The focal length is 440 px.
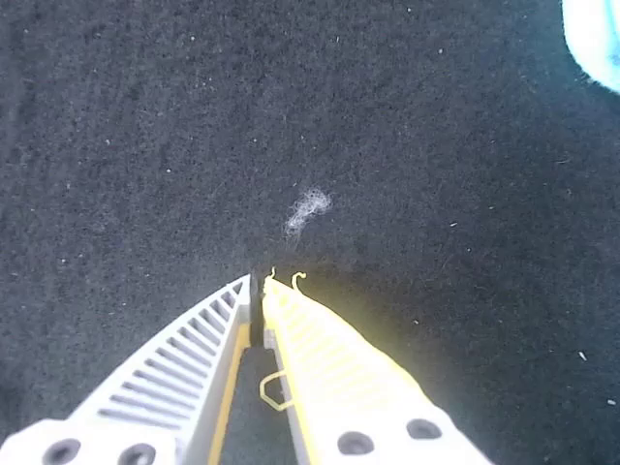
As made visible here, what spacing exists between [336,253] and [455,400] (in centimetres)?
6.2

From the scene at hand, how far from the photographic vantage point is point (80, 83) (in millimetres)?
160

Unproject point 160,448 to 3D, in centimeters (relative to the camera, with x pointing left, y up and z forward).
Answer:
(2.1, -3.4, 6.7)

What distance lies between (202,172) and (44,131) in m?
0.059

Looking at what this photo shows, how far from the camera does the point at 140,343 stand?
0.148 meters

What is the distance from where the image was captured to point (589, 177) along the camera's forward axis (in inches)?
6.12

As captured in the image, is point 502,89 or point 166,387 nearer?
point 166,387

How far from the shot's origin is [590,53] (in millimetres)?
158

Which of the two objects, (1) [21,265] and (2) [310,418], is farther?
(1) [21,265]

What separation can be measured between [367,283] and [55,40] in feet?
0.471

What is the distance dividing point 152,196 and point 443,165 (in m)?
0.103

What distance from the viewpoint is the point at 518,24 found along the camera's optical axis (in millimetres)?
162

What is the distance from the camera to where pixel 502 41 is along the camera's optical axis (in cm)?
16.1

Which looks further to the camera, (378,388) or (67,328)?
(67,328)

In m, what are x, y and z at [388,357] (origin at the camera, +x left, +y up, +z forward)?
(-0.030, -0.044, 0.147)

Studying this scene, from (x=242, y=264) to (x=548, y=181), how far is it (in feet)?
0.365

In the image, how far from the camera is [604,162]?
0.156 metres

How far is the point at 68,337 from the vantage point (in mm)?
149

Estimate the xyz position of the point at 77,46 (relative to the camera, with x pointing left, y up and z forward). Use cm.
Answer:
(8.1, 6.6, 16.2)

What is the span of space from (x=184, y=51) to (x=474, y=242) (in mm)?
124

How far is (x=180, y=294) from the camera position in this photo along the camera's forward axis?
0.150 m
